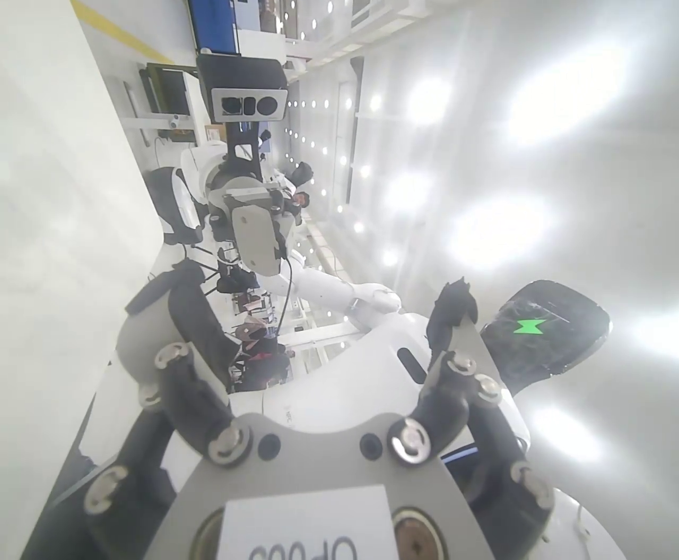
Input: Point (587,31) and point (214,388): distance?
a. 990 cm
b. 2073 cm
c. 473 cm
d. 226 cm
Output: c. 473 cm
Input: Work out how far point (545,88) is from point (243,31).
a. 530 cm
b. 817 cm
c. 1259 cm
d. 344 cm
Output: a. 530 cm
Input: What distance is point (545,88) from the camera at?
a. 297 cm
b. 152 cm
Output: a. 297 cm
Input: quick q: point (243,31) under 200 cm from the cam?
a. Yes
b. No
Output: b. No
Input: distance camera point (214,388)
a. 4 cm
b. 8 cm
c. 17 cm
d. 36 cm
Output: b. 8 cm
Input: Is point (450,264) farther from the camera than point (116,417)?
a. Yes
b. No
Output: a. Yes
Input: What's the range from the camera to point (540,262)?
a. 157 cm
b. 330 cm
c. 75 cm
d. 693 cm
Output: b. 330 cm
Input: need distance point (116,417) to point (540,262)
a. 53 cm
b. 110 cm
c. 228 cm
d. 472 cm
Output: d. 472 cm
